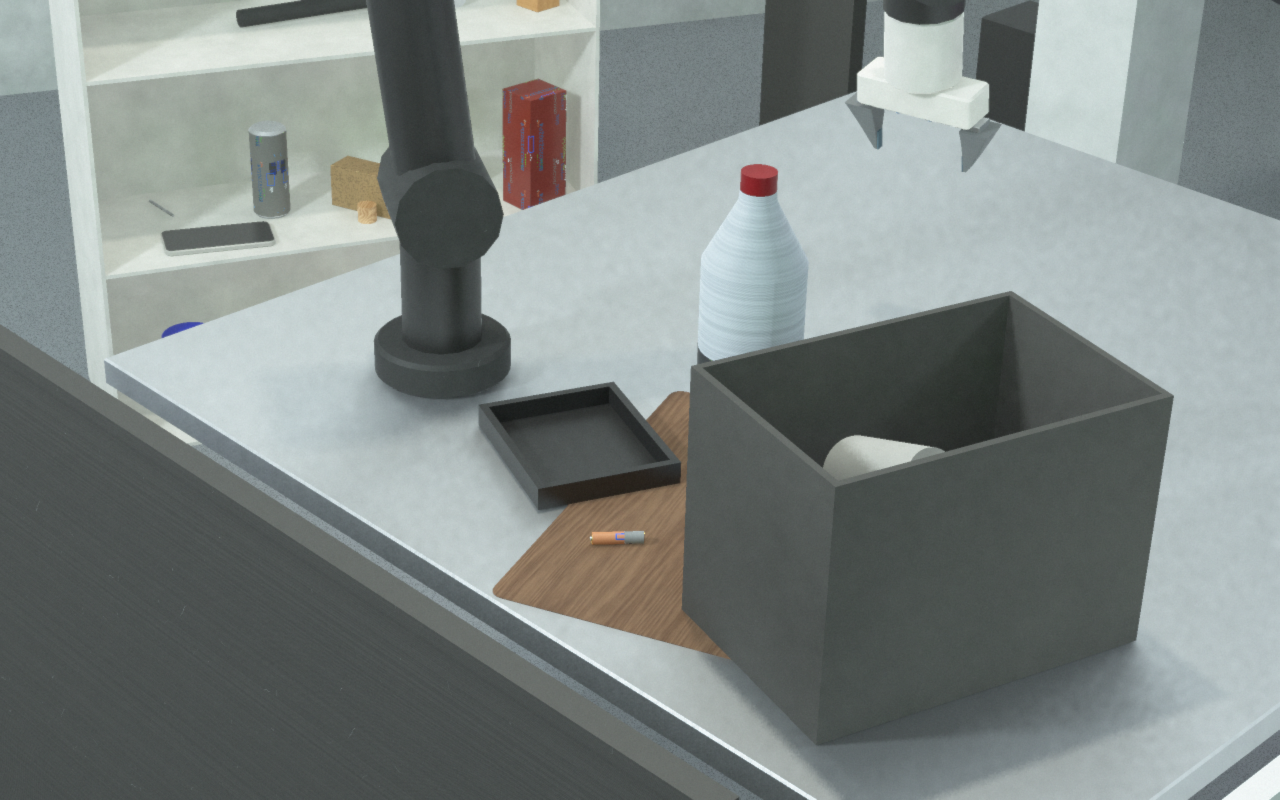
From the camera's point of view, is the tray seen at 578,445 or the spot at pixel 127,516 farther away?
tray seen at 578,445
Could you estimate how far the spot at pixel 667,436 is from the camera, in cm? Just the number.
205
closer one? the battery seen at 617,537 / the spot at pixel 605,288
battery seen at 617,537
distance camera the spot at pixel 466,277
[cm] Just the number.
208
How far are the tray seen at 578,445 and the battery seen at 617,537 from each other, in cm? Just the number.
17
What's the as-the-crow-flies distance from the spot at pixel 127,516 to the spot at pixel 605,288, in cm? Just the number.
85
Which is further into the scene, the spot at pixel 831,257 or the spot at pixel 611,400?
spot at pixel 831,257
